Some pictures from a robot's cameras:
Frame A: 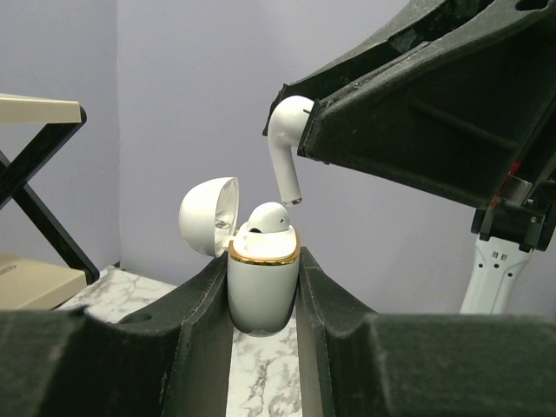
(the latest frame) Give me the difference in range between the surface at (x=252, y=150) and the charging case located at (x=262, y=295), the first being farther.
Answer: 25.7 in
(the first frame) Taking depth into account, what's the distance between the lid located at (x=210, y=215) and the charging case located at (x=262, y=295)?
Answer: 1.2 in
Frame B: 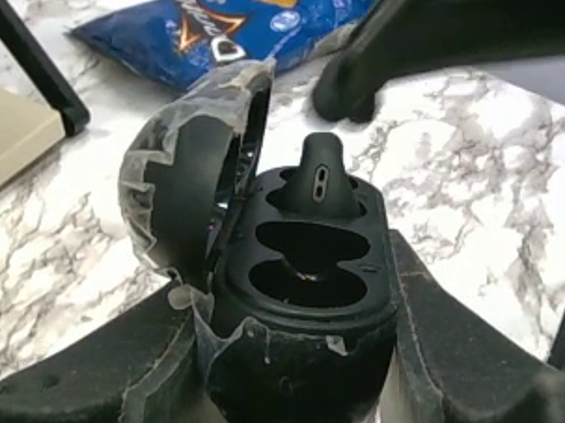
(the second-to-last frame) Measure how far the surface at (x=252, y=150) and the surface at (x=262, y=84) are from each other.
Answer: 5.6 in
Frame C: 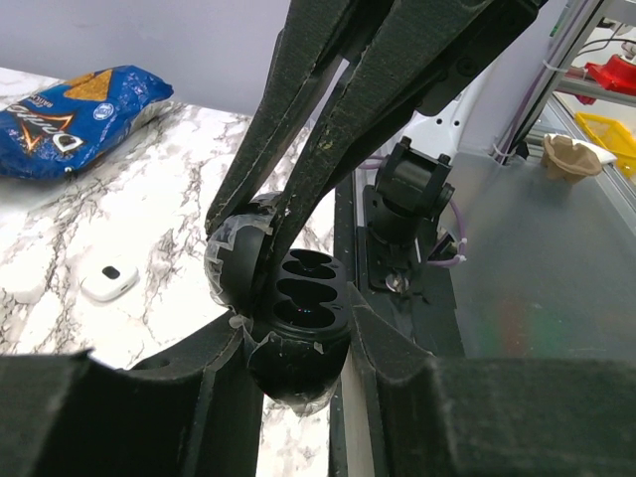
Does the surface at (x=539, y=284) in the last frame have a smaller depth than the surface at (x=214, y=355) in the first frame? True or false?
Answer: false
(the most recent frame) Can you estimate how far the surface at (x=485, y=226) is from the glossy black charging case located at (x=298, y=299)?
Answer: 22.2 in
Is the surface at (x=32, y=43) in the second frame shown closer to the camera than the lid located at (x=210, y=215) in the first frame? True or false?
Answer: false
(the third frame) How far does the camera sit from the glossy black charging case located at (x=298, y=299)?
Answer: 4.6 in
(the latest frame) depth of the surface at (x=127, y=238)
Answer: 18.2 in
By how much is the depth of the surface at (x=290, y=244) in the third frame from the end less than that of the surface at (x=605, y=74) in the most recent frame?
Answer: 39.6 in
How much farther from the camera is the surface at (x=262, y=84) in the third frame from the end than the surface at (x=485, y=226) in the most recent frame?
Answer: 4.1 in
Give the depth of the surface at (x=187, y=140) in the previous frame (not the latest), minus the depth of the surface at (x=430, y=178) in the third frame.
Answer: -13.8 in
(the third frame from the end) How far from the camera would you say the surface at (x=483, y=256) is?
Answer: 17.6 in
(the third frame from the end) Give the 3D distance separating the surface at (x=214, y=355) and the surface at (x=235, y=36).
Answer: 29.4 in
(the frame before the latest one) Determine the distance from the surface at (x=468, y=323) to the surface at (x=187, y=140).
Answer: 1.7 in
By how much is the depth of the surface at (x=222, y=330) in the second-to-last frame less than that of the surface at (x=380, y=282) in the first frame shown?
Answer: 26.1 in
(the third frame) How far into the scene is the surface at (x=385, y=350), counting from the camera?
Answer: 3.3 in
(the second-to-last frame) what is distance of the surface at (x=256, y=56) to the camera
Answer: 27.2 in
